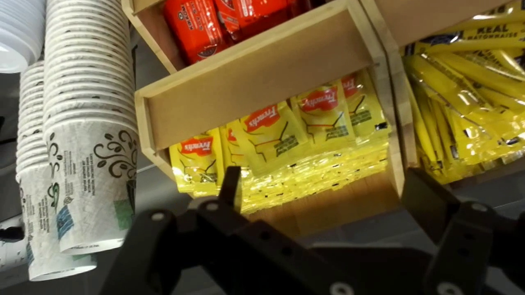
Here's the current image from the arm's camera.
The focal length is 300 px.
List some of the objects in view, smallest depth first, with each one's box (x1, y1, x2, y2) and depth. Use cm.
- yellow mayonnaise packet: [400, 22, 525, 56], 18.8 cm
- wooden condiment bin: [123, 0, 507, 236], 18.9 cm
- yellow mayonnaise packet: [231, 101, 310, 176], 19.9 cm
- yellow mayonnaise packet: [290, 80, 356, 150], 20.0 cm
- yellow mayonnaise packet: [341, 70, 391, 145], 20.1 cm
- yellow mayonnaise packet: [405, 54, 491, 115], 21.8 cm
- yellow mayonnaise packet: [169, 128, 224, 197], 22.4 cm
- patterned paper cup: [46, 119, 138, 254], 27.7 cm
- patterned paper cup: [43, 109, 137, 133], 28.7 cm
- patterned paper cup: [44, 99, 136, 118], 29.1 cm
- patterned paper cup: [44, 90, 135, 113], 30.5 cm
- patterned paper cup: [18, 163, 97, 281], 31.8 cm

